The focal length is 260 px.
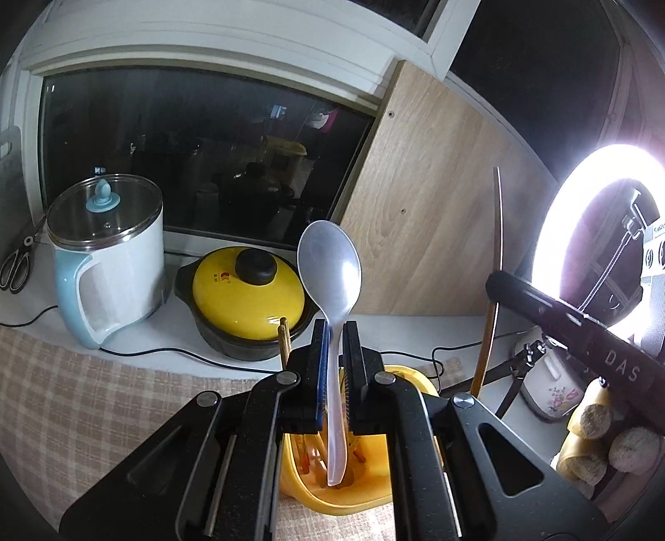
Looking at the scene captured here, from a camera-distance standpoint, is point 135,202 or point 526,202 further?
point 526,202

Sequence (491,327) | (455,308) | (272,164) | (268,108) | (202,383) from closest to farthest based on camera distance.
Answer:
(491,327) → (202,383) → (268,108) → (272,164) → (455,308)

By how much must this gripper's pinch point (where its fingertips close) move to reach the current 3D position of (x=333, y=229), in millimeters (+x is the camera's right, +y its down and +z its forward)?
(0, -52, 2)

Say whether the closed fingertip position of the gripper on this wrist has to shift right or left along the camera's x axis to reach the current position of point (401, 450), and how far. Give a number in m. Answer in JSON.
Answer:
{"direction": "right", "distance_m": 0.017}

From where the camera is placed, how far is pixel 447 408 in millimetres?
66

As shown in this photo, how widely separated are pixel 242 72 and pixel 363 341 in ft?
1.470

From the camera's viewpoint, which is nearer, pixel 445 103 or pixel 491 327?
pixel 491 327

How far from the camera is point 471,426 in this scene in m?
0.052

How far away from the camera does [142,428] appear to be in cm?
17.3

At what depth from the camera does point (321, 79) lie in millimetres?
270

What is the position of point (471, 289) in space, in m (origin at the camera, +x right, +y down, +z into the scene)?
(0.327, 0.063, 0.542)

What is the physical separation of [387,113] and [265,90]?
0.580 ft

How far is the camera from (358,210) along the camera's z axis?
0.348 meters

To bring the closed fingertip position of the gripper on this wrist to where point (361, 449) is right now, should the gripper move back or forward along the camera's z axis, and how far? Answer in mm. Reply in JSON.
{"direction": "forward", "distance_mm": 86}

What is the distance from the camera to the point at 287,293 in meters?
0.304

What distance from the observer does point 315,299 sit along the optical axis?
0.118 m

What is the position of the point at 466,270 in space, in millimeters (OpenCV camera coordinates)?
(284, 16, 494)

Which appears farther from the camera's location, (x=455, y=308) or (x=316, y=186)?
(x=455, y=308)

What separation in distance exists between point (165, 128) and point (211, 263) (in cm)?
23.1

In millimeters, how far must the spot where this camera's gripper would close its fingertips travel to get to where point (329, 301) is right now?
20

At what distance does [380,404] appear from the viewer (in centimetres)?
7.0

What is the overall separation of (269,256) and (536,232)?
0.654 metres

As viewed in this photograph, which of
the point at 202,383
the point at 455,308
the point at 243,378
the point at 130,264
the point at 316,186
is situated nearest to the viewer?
the point at 130,264

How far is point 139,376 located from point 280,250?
338 mm

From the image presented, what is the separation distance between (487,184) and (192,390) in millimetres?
547

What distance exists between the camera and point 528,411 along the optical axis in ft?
1.280

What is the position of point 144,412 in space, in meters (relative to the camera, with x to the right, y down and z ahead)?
(-0.208, 0.165, 0.188)
